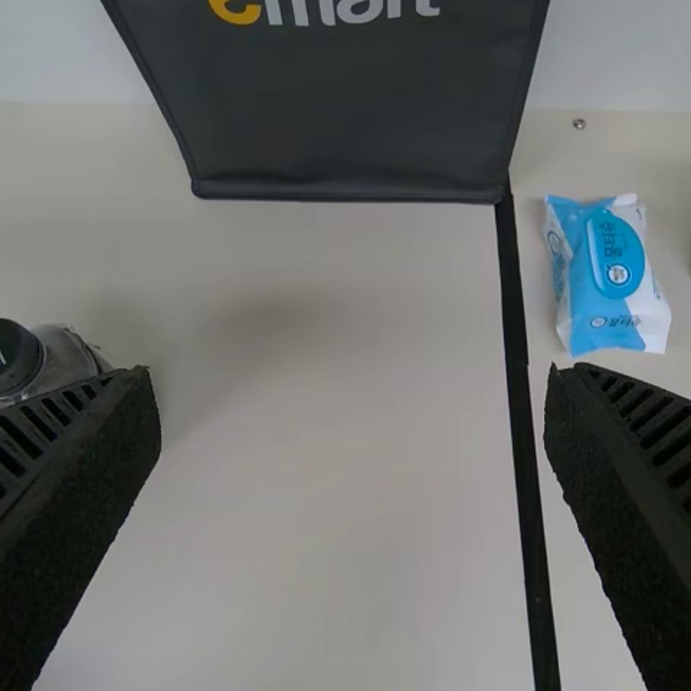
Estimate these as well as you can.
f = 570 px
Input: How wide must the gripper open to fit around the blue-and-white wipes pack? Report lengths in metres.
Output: Approx. 0.073 m.
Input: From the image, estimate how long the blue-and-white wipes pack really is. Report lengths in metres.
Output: Approx. 0.125 m.
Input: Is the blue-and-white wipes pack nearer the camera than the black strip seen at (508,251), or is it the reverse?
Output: The blue-and-white wipes pack.
